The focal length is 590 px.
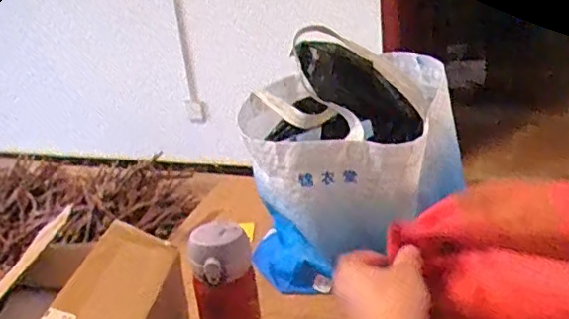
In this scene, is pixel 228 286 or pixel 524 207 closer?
pixel 524 207

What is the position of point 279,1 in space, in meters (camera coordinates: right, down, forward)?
(-0.024, -0.686, 2.559)

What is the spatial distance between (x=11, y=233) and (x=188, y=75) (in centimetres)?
106.0

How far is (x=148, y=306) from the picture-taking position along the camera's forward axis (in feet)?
1.91

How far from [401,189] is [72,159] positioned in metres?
2.22

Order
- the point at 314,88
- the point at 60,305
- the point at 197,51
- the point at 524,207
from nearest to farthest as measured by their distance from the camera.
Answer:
the point at 524,207 < the point at 60,305 < the point at 314,88 < the point at 197,51

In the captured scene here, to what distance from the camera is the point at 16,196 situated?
2.63 metres

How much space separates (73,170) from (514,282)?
7.602 feet

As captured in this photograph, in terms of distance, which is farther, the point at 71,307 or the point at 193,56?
the point at 193,56

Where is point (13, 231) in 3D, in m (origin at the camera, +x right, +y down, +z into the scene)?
(-1.223, 0.324, 2.660)

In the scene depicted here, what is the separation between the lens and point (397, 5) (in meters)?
2.27

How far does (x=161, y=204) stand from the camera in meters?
2.54

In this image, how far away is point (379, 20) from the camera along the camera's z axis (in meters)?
2.23

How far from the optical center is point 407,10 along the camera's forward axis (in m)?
2.31

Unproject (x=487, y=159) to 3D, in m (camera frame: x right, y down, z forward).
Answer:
(0.832, 0.002, 2.420)

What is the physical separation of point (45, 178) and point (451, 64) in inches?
75.79

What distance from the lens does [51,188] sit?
2436mm

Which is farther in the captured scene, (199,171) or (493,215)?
(199,171)

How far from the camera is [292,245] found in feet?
2.62

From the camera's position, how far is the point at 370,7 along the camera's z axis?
2.24m

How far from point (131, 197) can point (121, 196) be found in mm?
41

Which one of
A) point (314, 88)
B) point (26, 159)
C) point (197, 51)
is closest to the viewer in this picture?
point (314, 88)

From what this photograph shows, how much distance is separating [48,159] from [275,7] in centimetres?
117.6
